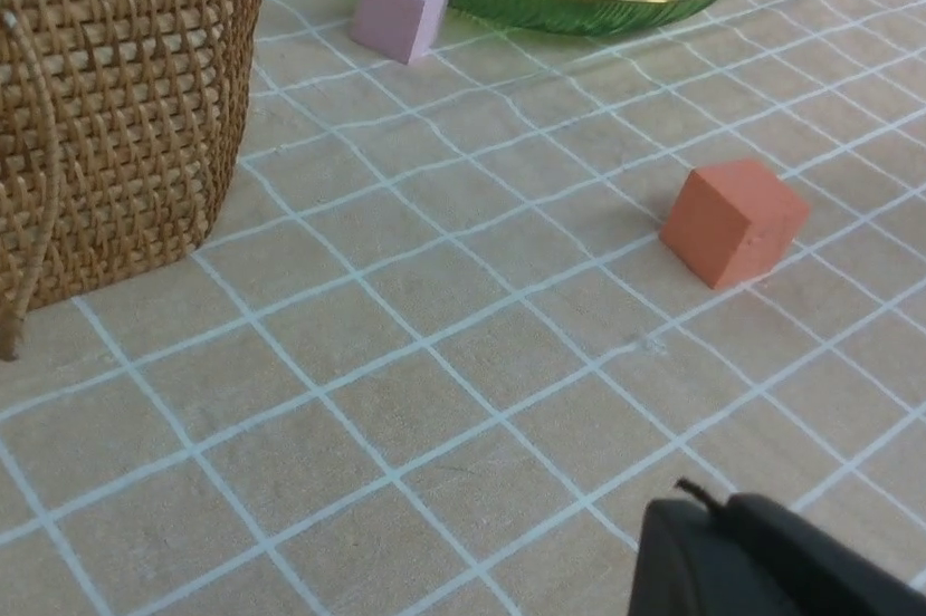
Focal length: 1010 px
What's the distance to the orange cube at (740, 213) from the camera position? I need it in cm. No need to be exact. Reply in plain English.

The estimated depth of the orange cube at (740, 213) from the camera is 40 cm.

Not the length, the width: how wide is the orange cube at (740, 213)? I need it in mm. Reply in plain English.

The orange cube at (740, 213) measures 52 mm across.

